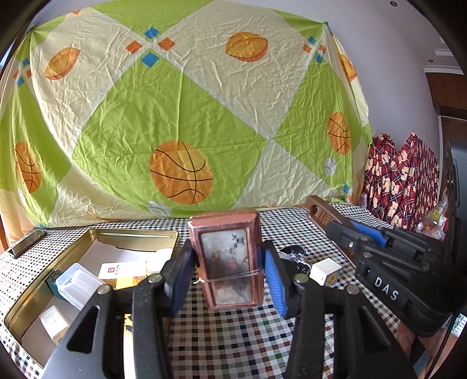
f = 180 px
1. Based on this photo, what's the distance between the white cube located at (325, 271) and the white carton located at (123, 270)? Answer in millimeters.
284
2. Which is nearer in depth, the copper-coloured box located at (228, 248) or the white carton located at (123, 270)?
copper-coloured box
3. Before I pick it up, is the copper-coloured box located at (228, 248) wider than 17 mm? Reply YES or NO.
YES
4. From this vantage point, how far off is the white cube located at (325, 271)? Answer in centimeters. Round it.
21
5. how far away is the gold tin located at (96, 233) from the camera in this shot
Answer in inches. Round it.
11
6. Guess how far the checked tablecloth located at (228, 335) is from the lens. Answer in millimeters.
153
